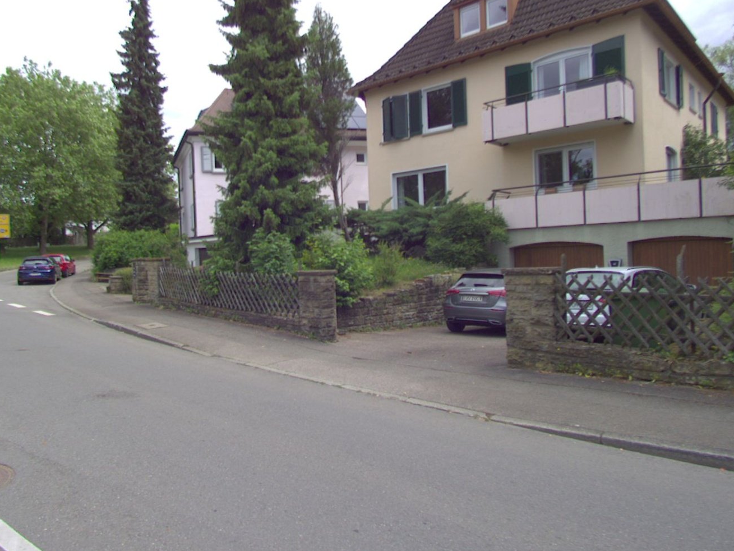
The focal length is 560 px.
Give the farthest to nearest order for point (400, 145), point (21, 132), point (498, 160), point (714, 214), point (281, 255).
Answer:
point (21, 132)
point (400, 145)
point (498, 160)
point (714, 214)
point (281, 255)

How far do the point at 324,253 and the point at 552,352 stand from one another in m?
7.29

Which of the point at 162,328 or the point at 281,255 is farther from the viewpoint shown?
the point at 281,255

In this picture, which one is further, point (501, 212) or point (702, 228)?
point (501, 212)

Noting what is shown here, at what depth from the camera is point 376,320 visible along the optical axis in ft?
41.9

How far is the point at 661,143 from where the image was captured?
18014 mm

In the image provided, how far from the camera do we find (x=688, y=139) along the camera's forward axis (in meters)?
20.1

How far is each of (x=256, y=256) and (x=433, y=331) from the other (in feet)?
14.4

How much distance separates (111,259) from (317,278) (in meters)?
20.0

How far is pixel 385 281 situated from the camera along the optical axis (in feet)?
45.6

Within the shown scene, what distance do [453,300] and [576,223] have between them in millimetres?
5458

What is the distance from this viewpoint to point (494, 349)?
9328mm

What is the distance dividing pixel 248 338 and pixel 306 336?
3.50 ft

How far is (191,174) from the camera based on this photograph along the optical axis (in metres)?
29.9

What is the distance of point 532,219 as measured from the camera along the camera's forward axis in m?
16.7

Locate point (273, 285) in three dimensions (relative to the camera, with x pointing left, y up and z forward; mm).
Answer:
(1919, -208, 11416)

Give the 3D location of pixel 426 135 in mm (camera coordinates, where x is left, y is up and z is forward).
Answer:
(-2134, 4891, 20402)

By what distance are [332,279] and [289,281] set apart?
6.34ft

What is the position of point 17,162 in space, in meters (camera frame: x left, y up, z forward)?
(31.51, 9.88, 46.83)

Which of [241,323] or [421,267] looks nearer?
[241,323]

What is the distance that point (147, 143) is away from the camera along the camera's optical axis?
3214 centimetres

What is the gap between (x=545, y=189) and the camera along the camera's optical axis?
17.9m

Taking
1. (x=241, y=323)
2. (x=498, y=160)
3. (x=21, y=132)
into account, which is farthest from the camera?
(x=21, y=132)
